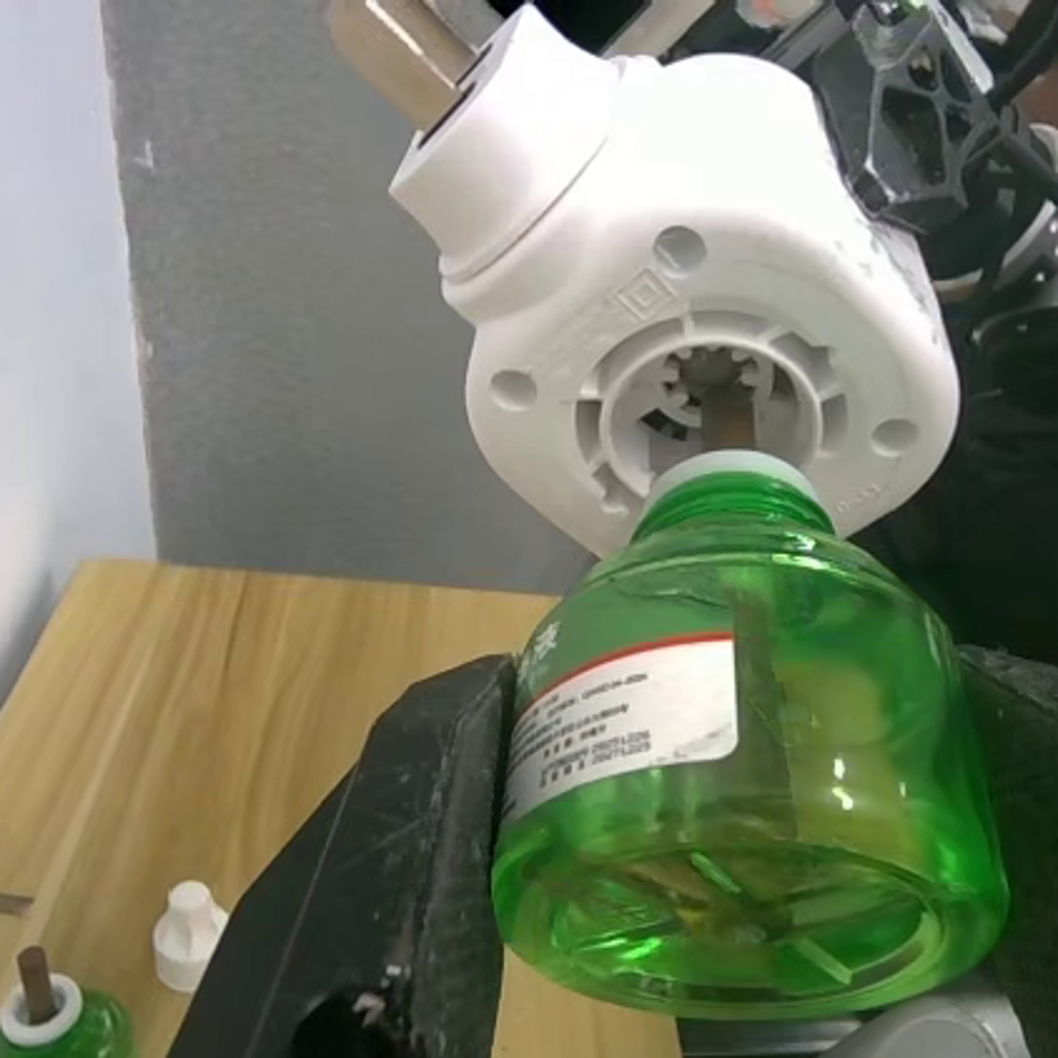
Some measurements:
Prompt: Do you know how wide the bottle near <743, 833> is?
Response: ~38 millimetres.

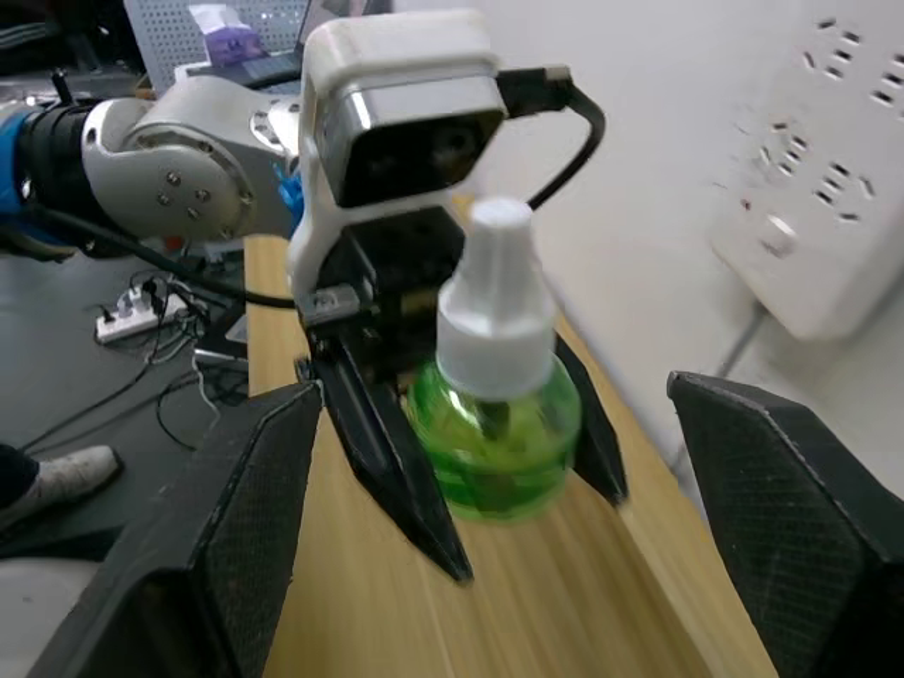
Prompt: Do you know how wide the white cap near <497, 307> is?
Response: ~24 millimetres.

